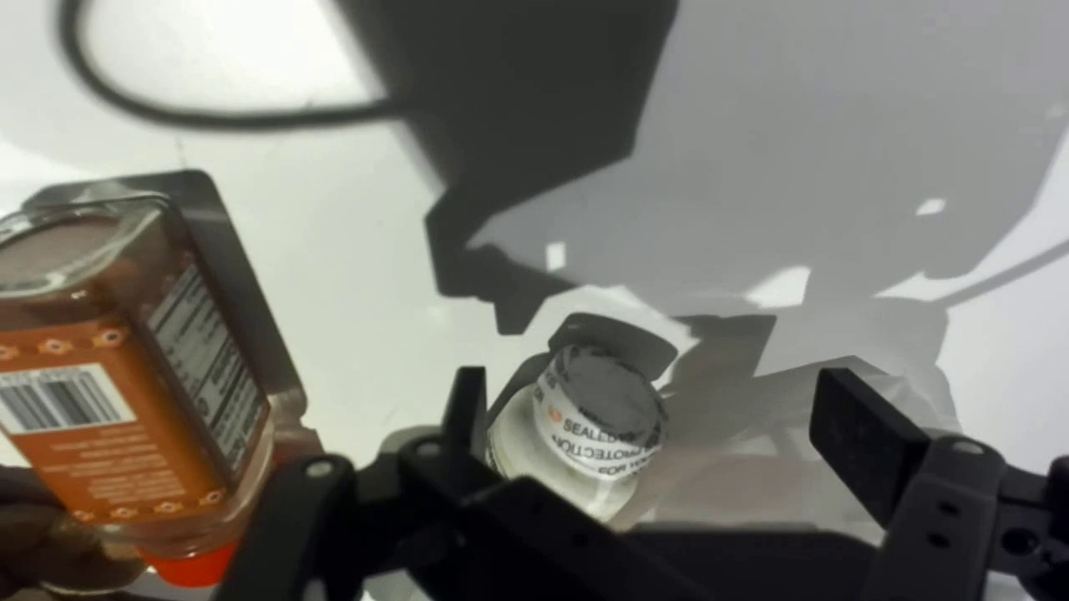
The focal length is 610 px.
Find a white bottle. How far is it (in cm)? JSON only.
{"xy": [577, 428], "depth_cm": 15.7}
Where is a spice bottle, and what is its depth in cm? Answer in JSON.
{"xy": [135, 410], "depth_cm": 13.7}
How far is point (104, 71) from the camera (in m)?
0.14
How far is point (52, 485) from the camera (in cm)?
14.9
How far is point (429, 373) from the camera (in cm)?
19.9
